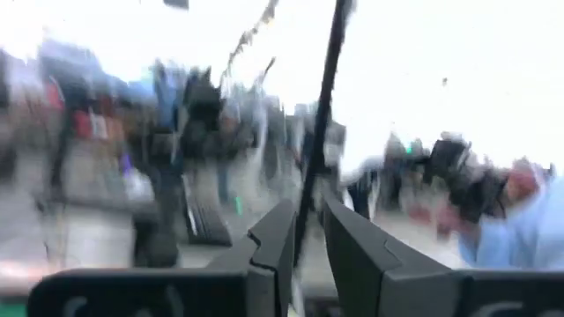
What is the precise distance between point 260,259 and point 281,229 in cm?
1.6

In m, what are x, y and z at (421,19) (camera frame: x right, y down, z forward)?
(1.296, -1.338, 2.671)

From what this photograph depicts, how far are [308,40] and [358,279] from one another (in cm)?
289.2

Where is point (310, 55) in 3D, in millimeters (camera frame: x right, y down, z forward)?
(247, -1007, 2697)

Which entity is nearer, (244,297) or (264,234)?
(244,297)

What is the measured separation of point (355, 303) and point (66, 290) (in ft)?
0.203

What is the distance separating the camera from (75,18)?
2689 millimetres

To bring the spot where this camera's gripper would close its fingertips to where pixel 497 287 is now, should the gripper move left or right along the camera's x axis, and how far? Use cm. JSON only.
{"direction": "right", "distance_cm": 1.6}

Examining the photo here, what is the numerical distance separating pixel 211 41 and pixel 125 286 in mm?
3117

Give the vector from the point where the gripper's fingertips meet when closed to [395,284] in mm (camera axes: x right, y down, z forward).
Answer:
(11, 4, -57)

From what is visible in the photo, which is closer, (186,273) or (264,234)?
(186,273)

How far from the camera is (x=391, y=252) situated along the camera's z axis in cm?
6.5

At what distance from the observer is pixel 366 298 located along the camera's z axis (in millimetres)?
65

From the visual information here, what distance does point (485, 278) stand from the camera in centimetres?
3.5

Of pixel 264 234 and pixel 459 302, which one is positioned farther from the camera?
pixel 264 234

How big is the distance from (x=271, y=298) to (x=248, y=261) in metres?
0.018

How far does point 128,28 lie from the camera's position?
2754 mm

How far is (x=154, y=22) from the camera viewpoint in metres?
2.782

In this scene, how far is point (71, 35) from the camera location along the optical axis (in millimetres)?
2681

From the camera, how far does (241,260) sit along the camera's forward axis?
6.2cm

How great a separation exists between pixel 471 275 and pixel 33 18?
375.1 cm

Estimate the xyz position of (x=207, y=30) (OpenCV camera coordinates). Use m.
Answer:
(-0.766, -1.304, 2.824)

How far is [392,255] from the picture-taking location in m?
0.064

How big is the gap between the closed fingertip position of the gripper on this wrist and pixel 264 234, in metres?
0.039
